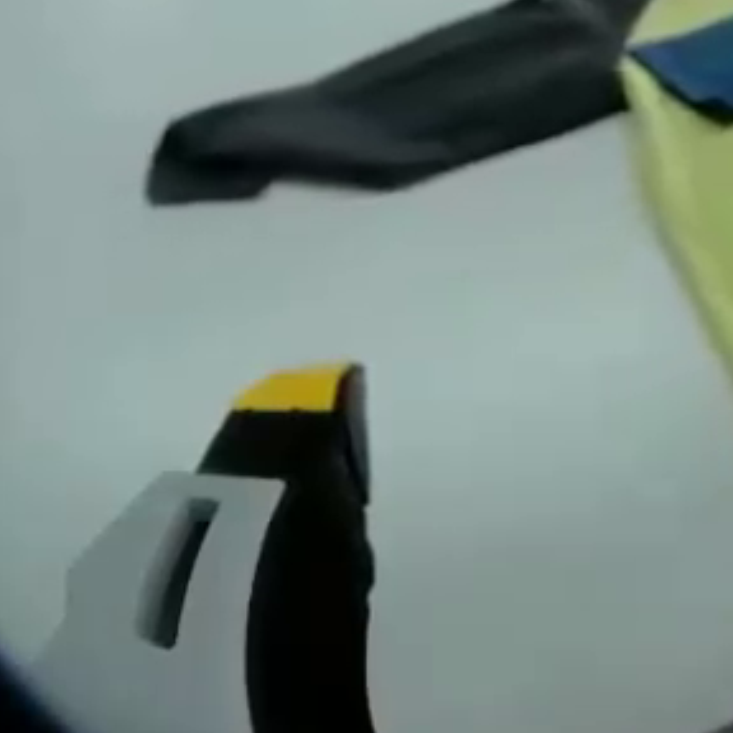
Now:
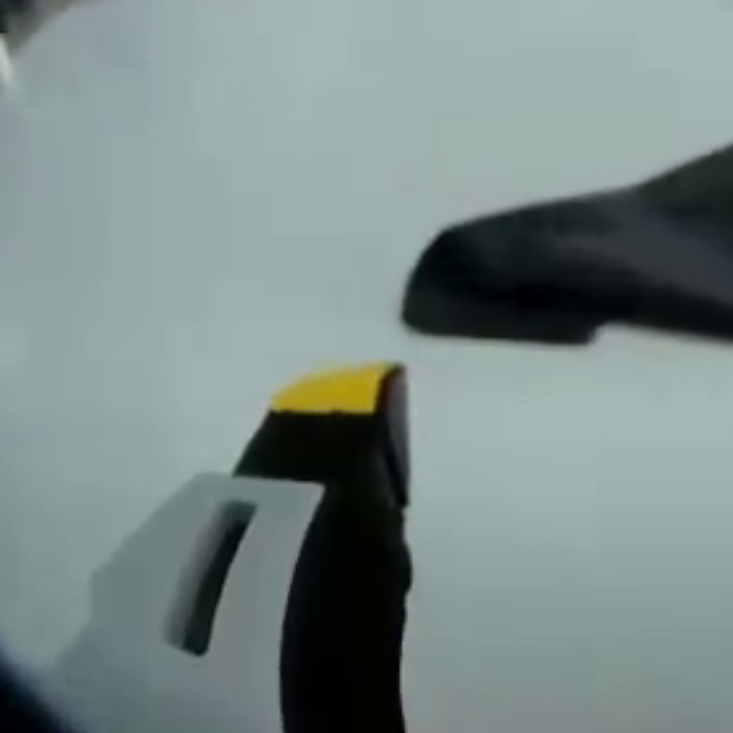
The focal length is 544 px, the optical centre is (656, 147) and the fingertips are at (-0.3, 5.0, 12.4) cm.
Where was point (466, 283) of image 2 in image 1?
[179, 157]
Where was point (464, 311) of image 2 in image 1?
[180, 182]
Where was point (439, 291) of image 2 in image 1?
[166, 169]
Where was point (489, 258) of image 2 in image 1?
[197, 137]
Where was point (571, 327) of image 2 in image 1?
[251, 186]
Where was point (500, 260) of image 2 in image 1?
[204, 138]
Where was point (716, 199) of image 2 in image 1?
[373, 85]
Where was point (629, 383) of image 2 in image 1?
[282, 222]
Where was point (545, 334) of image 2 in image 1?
[233, 194]
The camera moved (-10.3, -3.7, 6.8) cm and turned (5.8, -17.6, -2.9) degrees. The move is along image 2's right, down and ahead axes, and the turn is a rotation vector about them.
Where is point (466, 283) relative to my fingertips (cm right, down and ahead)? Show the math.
In image 1: (179, 157)
Lens distortion: too large to triangulate
Estimated depth: about 21.5 cm
Right of the camera: about -8.0 cm
Down from the camera: about 5.8 cm
Offset = (right, down, depth) - fingertips = (-8.0, 5.8, 21.5) - (-0.3, 5.0, 12.4) = (-7.7, 0.8, 9.1) cm
Between the fingers? no
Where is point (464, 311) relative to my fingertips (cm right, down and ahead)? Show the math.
In image 1: (180, 182)
Lens distortion: too large to triangulate
Estimated depth: about 21.1 cm
Right of the camera: about -8.1 cm
Down from the camera: about 6.9 cm
Offset = (right, down, depth) - fingertips = (-8.1, 6.9, 21.1) - (-0.3, 5.0, 12.4) = (-7.8, 1.9, 8.7) cm
Between the fingers? no
